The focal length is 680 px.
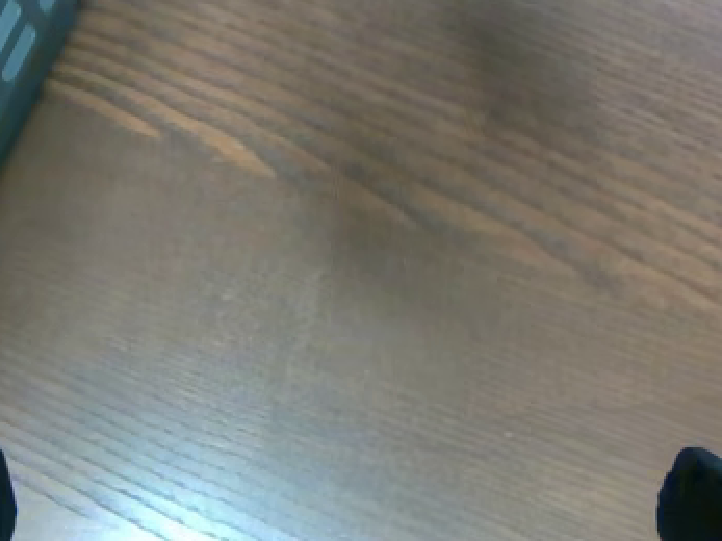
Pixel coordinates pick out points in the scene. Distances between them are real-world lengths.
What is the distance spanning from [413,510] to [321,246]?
0.134m

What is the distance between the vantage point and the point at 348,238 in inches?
13.38

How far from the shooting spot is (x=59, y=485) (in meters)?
0.315

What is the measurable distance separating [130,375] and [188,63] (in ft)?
0.532

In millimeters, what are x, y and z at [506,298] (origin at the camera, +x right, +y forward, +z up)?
(72, 341, -14)

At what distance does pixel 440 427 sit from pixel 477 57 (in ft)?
0.632

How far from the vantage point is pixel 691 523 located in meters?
0.091

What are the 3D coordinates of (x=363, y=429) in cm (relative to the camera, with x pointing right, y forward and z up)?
(0.1, 32.8, -7.6)

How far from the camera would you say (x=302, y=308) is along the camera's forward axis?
1.095 feet

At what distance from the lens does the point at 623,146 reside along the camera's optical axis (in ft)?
1.168

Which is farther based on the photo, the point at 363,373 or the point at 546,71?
the point at 546,71

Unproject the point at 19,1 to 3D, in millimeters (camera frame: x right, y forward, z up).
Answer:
(-141, 269, 111)

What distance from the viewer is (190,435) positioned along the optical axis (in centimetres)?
32.2

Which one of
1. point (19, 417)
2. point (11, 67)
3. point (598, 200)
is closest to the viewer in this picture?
point (11, 67)

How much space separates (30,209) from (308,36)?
168mm

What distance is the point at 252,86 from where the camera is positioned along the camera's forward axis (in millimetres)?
347

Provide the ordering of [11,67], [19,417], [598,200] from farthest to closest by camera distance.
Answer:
[598,200]
[19,417]
[11,67]

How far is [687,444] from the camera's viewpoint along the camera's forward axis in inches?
13.27

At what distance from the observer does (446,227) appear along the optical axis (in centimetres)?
34.4

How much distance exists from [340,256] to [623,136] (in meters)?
0.162

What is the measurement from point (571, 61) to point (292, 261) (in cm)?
18.3

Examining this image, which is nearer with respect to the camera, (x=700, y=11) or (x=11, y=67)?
(x=11, y=67)
